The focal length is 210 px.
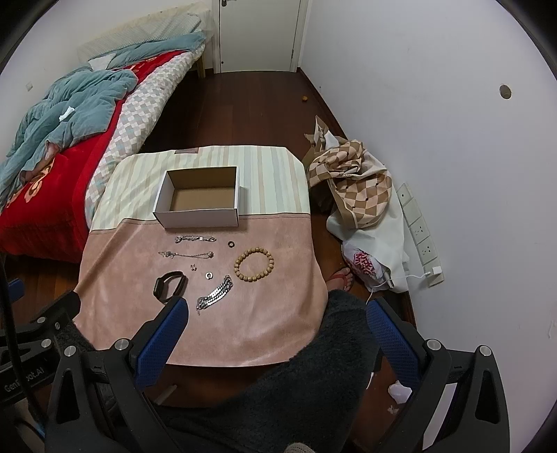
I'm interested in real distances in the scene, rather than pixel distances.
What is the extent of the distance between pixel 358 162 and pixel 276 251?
64.2cm

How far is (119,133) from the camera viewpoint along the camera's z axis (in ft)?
1.91

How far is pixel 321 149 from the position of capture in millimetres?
989

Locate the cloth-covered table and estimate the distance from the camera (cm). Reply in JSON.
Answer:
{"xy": [279, 313], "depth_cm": 39.6}

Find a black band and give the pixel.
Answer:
(170, 286)

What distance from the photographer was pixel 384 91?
77.7 cm

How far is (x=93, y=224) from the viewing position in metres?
0.43

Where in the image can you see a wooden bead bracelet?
[253, 266]

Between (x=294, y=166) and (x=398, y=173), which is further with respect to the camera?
(x=398, y=173)

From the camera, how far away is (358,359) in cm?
29.0

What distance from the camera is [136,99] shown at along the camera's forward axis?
683mm

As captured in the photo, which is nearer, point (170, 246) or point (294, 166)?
point (170, 246)

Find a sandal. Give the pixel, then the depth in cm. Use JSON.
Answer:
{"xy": [339, 274], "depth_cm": 85.2}

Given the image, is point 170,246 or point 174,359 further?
point 170,246

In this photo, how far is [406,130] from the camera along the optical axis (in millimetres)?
717

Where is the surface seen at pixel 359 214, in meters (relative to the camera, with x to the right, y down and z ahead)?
(0.319, -0.086, 0.787)

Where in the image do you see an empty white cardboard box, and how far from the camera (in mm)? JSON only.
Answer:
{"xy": [198, 216], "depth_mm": 423}

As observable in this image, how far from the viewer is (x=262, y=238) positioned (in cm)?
46.8

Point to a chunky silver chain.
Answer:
(215,297)

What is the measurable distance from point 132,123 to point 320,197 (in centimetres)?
90.7

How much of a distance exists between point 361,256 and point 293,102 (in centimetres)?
146.3

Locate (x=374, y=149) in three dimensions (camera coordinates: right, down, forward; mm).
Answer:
(518, -463, 992)

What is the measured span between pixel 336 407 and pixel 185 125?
5.588ft
